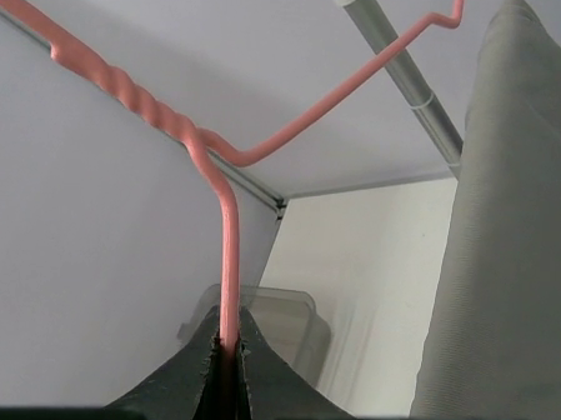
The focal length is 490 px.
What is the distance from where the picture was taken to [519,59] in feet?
0.82

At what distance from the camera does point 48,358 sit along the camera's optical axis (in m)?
0.76

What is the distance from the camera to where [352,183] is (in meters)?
0.94

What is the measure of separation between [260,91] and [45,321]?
0.51 meters

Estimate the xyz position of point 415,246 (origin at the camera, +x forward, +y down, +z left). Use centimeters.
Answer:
(77.8, 5.8, -20.8)

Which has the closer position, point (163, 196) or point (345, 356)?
point (345, 356)

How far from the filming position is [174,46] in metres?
0.75

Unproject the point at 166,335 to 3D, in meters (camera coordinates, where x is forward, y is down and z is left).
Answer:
(0.912, 0.241, 0.218)

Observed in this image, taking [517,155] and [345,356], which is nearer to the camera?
[517,155]

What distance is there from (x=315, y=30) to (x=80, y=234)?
0.50m

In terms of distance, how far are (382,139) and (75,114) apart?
1.707 ft

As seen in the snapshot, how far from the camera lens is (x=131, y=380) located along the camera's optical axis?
856mm

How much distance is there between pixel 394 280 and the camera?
768 mm

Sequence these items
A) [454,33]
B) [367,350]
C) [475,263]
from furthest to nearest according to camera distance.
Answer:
[367,350] → [454,33] → [475,263]

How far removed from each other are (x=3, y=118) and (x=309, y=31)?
19.51 inches

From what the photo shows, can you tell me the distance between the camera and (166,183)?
945mm

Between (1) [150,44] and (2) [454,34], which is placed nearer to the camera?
(2) [454,34]

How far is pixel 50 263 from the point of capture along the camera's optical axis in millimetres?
782

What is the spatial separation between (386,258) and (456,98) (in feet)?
0.87

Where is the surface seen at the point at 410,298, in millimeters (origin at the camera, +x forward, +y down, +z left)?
(733, 131, -191)

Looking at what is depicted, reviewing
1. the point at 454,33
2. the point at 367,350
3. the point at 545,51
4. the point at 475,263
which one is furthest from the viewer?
the point at 367,350

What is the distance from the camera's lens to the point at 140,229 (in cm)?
89.8

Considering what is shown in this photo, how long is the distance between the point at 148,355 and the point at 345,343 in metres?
0.37
